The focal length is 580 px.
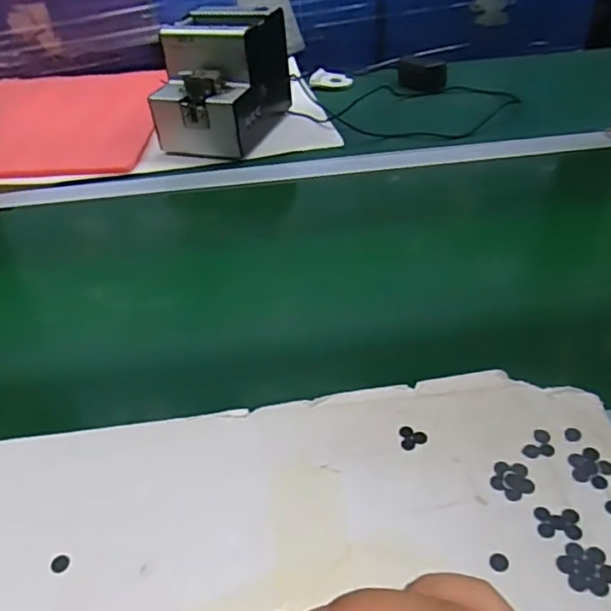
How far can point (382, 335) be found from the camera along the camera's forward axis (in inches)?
51.04

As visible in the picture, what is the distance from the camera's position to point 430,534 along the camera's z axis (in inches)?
13.53

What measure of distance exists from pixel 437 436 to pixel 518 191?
0.865 meters

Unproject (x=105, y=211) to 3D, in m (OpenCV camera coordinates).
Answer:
(-0.418, -0.197, 1.206)

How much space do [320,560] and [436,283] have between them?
970mm

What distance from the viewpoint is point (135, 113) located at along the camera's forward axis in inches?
36.64

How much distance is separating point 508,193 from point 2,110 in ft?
3.046

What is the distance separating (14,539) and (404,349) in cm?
101.8

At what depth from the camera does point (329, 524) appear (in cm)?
35.3

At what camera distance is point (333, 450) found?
392mm

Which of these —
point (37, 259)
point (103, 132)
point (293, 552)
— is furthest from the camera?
point (37, 259)

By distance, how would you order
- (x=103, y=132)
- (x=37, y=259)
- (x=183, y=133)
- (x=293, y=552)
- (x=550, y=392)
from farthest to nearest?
(x=37, y=259), (x=103, y=132), (x=183, y=133), (x=550, y=392), (x=293, y=552)

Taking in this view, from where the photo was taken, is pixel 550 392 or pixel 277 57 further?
pixel 277 57

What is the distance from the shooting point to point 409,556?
13.12 inches

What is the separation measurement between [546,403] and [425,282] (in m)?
0.855

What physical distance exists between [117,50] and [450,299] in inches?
32.11

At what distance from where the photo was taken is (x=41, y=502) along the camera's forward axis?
0.374 metres

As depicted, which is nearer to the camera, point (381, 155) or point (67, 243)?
point (381, 155)

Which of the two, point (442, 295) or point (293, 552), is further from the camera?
point (442, 295)

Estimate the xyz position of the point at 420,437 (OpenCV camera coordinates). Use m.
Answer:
(0.079, 0.091, 0.399)

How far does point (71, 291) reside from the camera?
1234mm

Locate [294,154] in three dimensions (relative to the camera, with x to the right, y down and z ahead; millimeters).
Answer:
(-14, -203, 773)

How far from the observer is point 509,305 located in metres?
1.191
